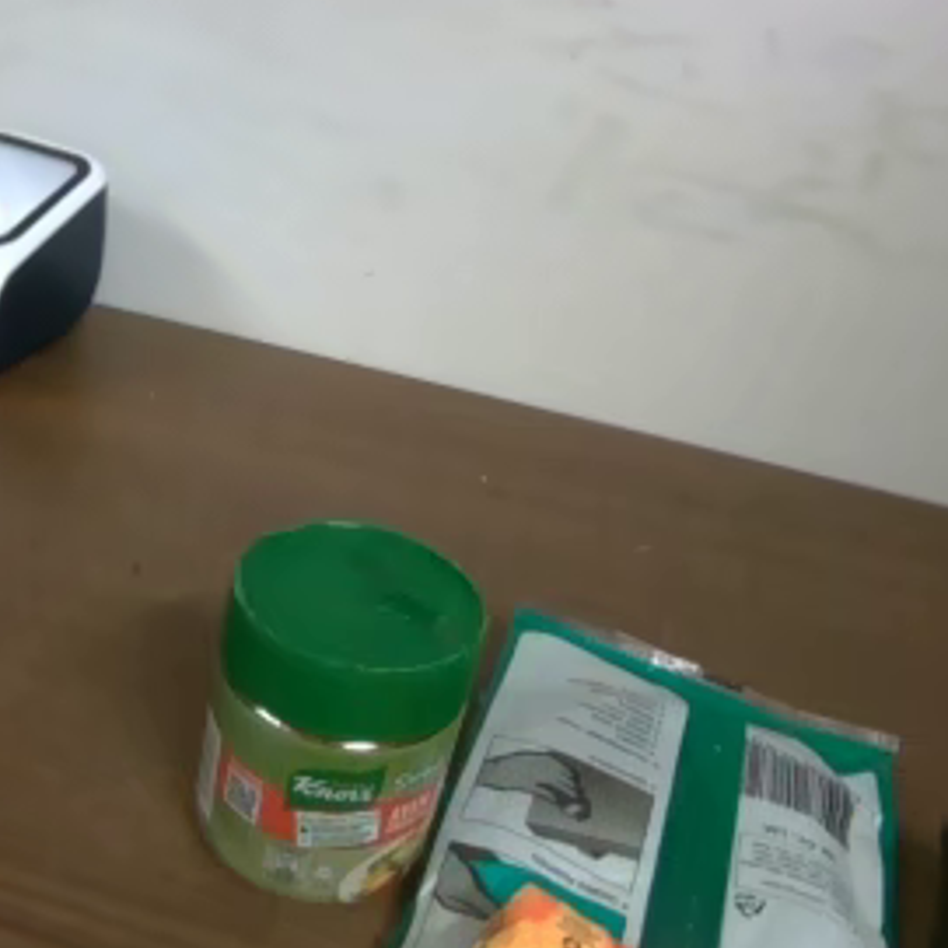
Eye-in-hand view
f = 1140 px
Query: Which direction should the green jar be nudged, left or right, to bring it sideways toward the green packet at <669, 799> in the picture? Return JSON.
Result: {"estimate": "right"}
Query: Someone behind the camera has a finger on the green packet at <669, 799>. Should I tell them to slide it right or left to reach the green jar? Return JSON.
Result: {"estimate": "left"}
